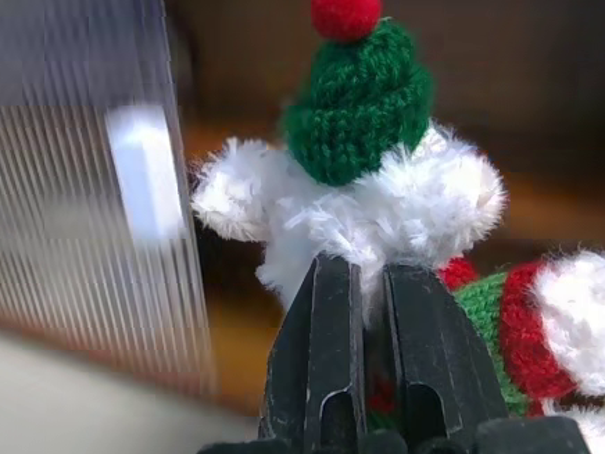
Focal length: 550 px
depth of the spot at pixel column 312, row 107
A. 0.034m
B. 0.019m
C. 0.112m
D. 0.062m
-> C
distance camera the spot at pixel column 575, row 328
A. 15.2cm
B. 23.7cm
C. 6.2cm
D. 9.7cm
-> D
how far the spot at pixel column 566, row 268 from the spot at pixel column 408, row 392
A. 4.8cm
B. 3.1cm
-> A
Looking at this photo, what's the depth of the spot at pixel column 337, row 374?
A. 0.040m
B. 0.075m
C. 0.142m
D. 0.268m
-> B
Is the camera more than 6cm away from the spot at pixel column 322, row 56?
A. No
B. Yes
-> B
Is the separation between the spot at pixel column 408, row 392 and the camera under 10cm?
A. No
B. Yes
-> B
